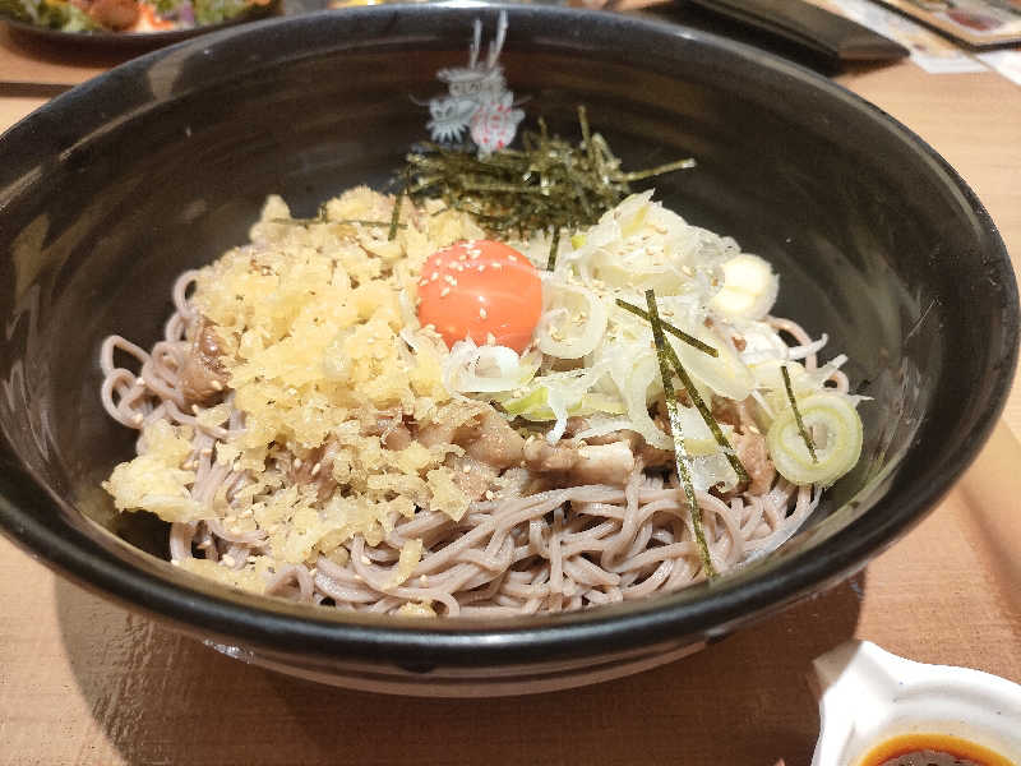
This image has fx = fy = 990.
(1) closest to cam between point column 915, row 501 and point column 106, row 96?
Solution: Point column 915, row 501.
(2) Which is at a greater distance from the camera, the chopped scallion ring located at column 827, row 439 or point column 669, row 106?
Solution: Point column 669, row 106.
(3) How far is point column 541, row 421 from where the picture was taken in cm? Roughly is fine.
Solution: Approximately 24 centimeters.
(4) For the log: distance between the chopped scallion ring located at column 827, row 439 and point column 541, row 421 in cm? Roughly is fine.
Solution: Approximately 7 centimeters.
